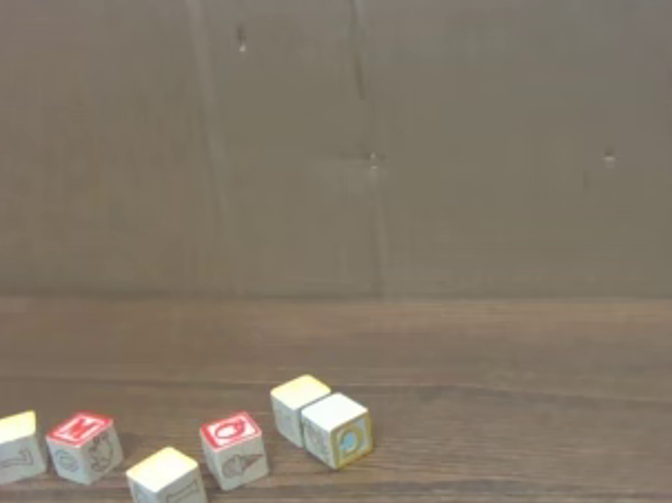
**Question:** If you rotated the image a half turn, which side of the yellow-faced cube located at (12, 433) would the pale cube located at (338, 435) be on, right or left?
**Answer:** Left

**Question:** Reading the image from its left edge, does the pale cube located at (338, 435) come later than the yellow-faced cube located at (12, 433)?
**Answer:** Yes

